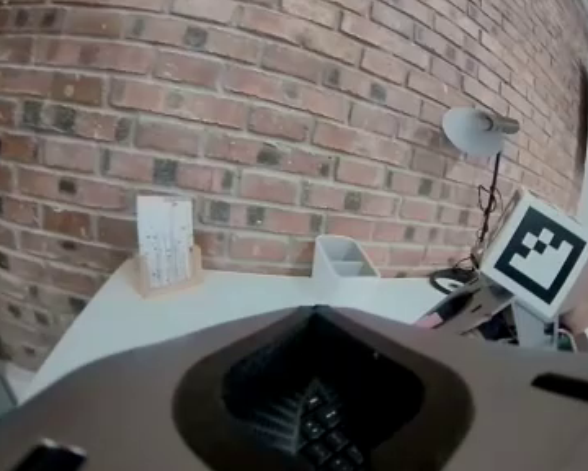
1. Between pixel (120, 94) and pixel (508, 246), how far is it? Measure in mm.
About 528 mm, straight-line.
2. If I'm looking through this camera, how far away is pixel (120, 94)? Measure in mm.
The camera is 318 mm from pixel (120, 94).
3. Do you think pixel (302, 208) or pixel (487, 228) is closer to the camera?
It looks like pixel (302, 208) is nearer.
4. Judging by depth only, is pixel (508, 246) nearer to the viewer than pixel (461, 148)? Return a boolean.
True
